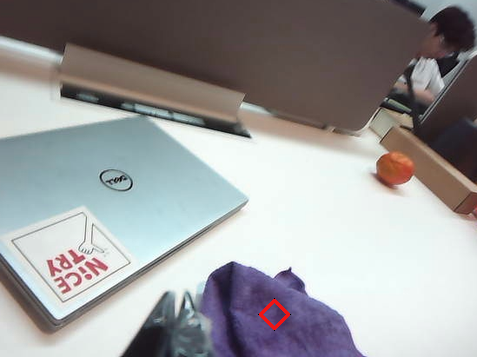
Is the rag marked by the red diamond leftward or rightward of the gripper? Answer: Right
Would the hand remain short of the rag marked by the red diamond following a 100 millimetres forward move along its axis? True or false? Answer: True
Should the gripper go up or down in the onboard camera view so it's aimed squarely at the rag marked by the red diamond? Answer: Down
